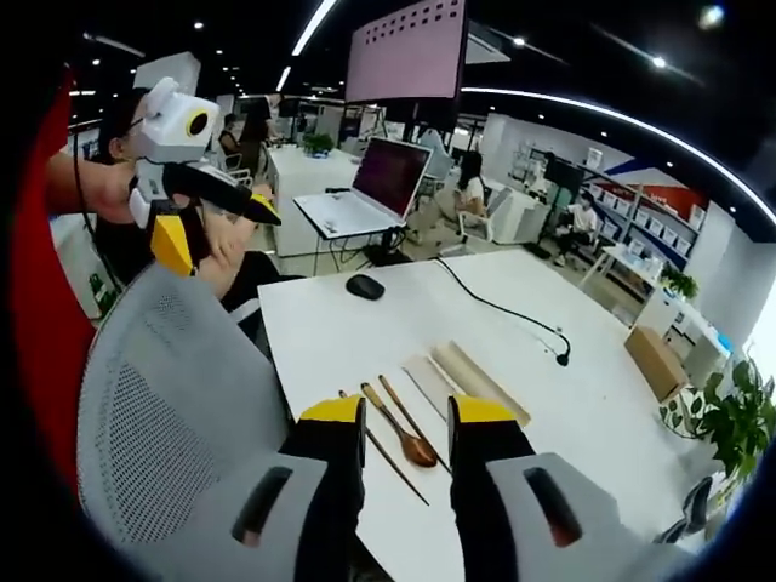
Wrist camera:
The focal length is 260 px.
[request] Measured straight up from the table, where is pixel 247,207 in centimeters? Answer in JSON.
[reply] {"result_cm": 29.3}
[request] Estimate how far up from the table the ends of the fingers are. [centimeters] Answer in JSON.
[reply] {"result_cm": 26.9}
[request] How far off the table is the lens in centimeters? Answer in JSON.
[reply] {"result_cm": 38.0}
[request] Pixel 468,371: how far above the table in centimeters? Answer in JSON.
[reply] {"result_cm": 1.6}
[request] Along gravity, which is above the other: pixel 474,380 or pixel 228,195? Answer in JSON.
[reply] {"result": "pixel 228,195"}
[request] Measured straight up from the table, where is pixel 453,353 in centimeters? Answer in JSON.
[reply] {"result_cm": 1.6}
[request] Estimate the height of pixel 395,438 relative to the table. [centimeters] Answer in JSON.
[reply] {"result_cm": 0.0}
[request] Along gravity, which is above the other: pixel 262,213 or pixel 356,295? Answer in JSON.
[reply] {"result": "pixel 262,213"}
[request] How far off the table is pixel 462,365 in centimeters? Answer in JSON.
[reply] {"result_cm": 1.6}
